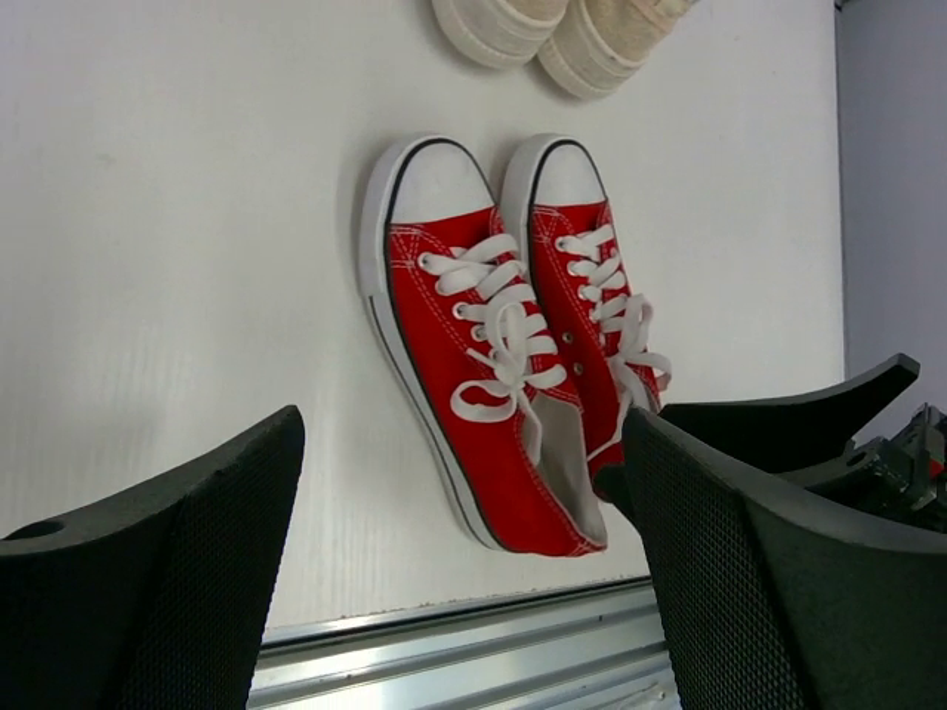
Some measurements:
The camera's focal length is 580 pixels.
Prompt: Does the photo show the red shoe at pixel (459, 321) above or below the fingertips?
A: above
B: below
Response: A

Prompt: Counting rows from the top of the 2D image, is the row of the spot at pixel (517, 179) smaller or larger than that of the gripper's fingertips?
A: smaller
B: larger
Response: A

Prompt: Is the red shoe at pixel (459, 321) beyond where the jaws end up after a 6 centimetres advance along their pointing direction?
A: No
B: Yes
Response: B

